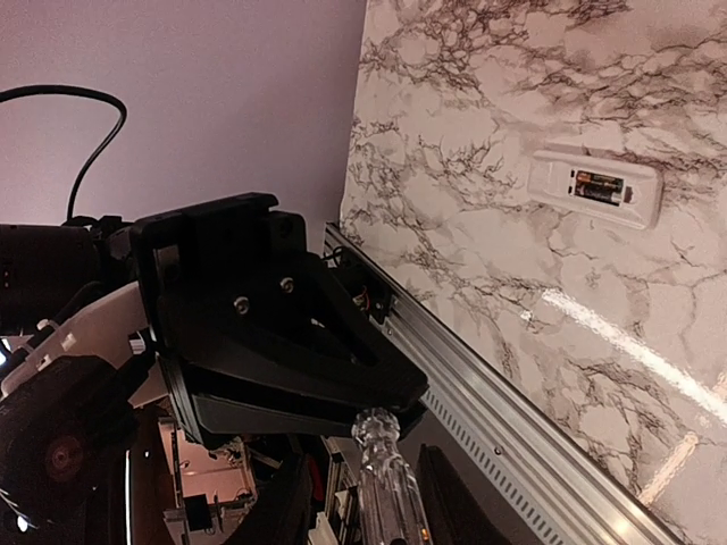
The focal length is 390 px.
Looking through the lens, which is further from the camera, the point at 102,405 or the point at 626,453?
the point at 626,453

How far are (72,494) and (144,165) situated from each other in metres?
0.712

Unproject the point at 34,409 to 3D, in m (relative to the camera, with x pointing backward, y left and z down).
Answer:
(-0.078, 0.088, 0.039)

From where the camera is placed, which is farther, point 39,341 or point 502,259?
point 502,259

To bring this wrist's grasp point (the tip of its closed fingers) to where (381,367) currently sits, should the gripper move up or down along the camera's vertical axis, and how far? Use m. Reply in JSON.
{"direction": "up", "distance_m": 0.022}

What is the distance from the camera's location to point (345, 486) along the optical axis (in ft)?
2.768

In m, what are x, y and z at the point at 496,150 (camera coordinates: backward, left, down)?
(-0.391, -0.154, -0.128)

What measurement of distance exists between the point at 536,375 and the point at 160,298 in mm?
353

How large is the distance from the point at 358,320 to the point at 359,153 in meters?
0.618

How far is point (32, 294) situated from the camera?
137 millimetres

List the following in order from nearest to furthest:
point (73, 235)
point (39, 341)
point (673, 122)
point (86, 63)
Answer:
point (39, 341) < point (73, 235) < point (673, 122) < point (86, 63)

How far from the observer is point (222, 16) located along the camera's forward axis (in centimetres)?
60.6

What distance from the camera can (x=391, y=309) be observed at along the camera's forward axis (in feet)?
2.060

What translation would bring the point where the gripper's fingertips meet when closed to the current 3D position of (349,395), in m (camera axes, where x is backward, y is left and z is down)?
(-0.012, 0.004, -0.016)

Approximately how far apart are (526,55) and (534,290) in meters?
0.240

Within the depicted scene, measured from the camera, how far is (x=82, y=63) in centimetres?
53.5

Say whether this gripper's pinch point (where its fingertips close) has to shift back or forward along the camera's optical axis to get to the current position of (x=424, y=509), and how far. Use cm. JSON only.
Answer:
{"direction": "back", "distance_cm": 1.7}

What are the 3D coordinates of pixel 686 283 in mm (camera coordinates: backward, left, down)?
(-213, -241, 10)

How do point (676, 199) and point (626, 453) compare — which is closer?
point (676, 199)

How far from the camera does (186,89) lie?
25.10 inches

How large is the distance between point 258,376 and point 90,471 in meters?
0.065

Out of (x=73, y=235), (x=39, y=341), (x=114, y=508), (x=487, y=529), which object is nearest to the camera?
(x=487, y=529)

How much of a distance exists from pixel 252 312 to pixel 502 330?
0.335 meters

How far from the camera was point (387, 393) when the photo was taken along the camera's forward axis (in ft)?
0.342

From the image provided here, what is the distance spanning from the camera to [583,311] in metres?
0.305

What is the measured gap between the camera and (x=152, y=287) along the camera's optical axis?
5.18 inches

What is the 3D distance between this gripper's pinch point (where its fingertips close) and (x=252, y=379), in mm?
43
